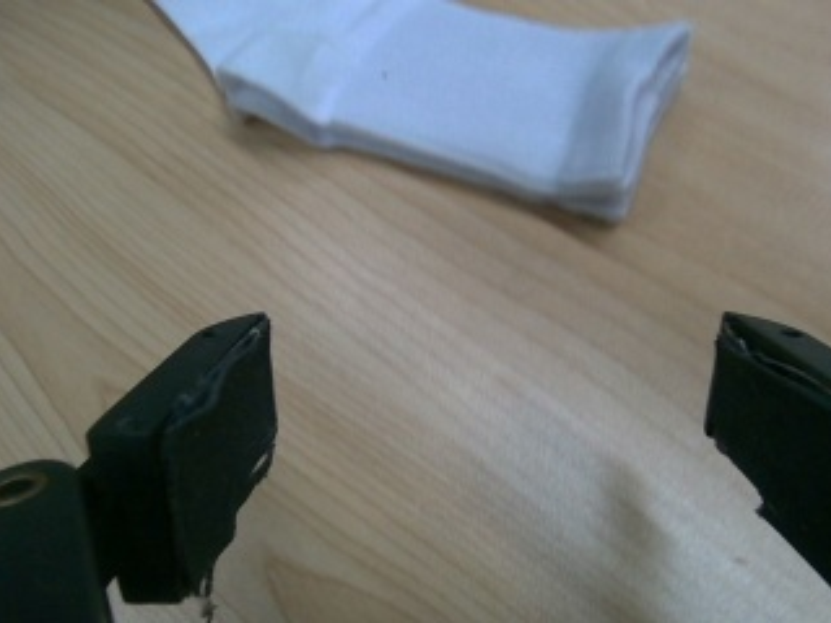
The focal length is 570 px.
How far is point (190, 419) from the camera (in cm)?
6.8
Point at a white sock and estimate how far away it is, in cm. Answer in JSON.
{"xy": [510, 102], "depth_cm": 19.6}
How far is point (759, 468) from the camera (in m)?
0.085
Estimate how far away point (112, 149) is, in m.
0.208
